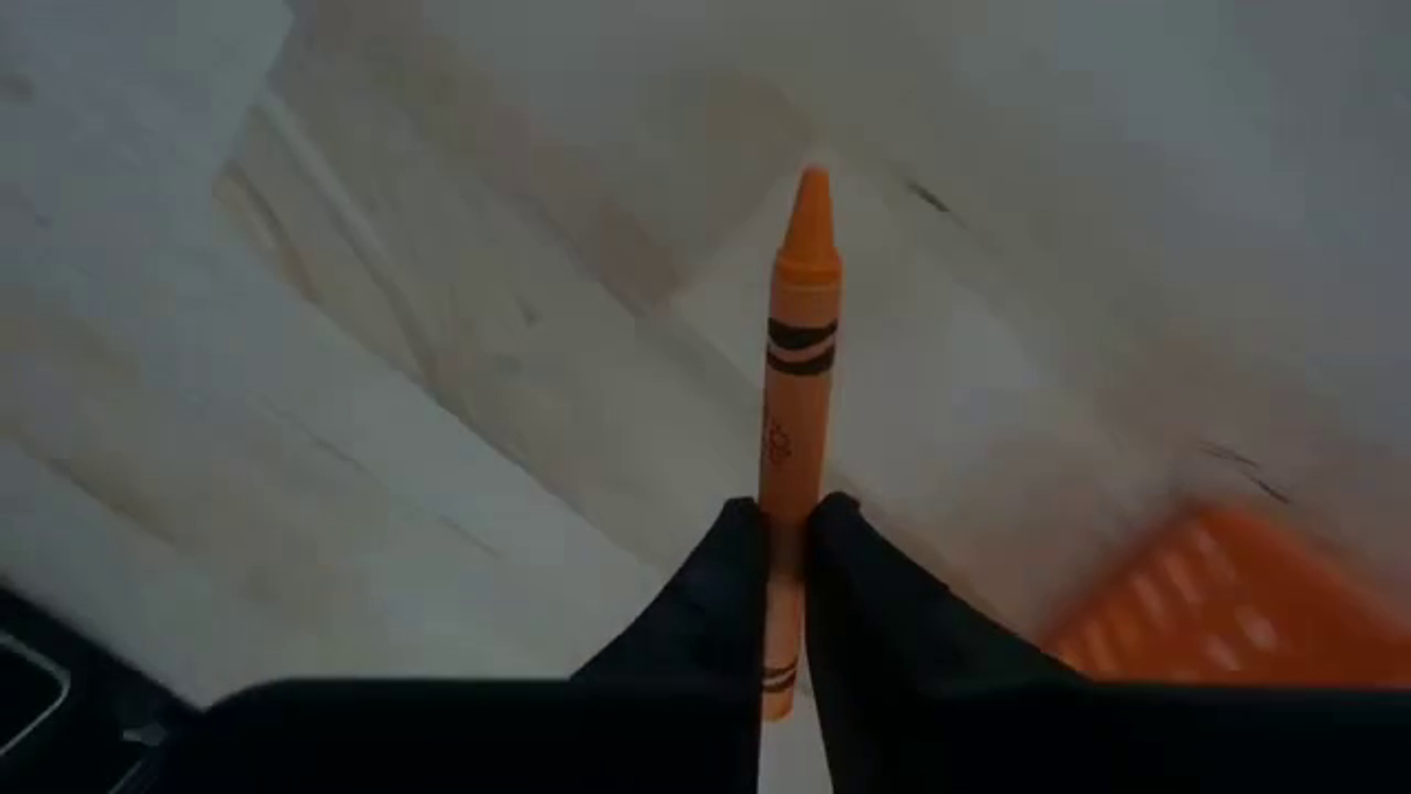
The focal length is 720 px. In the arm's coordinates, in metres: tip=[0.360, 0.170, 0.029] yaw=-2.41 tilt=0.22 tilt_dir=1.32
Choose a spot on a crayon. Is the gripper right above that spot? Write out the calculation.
Crayon: pixel (805, 287)
Where the gripper would land: (798, 420)
Offset right in the image ≈ 0.002 m
Offset up in the image ≈ 0.041 m
Image right, in the arm's axes = (cos(yaw), sin(yaw)) = (cos(-2.41), sin(-2.41)) = (-0.744, -0.668)
Image up, in the arm's axes = (-sin(yaw), cos(yaw)) = (0.668, -0.744)
Move = offset right × image right + offset up × image up = 0.002 × (-0.744, -0.668) + 0.041 × (0.668, -0.744) = (0.026, -0.032) m
New position = tip + move = (0.360, 0.170) + (0.026, -0.032) = (0.386, 0.138) m
Length of the move = √(0.026² + (-0.032)²) = 0.041 m
Lined up (within 0.02 m)? 0.041 ≥ 0.02, so no
